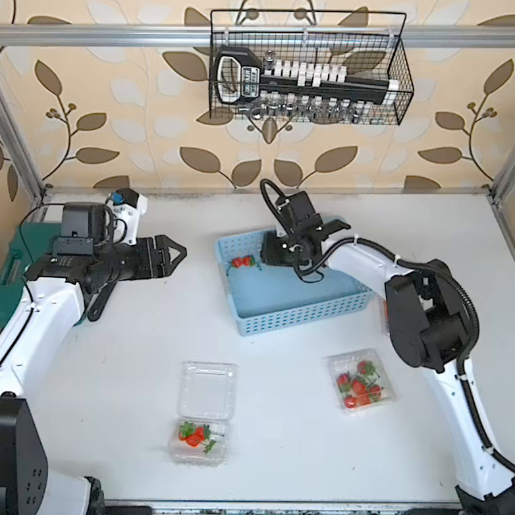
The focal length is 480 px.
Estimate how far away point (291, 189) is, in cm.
127.8
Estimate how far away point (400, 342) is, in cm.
66.5
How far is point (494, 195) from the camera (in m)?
1.252
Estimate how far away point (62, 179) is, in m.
1.260
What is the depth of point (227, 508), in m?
0.788
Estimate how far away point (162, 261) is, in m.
0.760
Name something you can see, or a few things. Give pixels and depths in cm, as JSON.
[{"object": "black white tool set", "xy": [242, 80], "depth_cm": 86.2}]
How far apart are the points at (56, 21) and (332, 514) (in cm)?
101.5
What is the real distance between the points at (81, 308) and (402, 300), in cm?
41.4
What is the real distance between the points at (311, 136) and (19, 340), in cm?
83.3
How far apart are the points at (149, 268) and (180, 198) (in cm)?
50.9
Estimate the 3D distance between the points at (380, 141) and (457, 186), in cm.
27.1
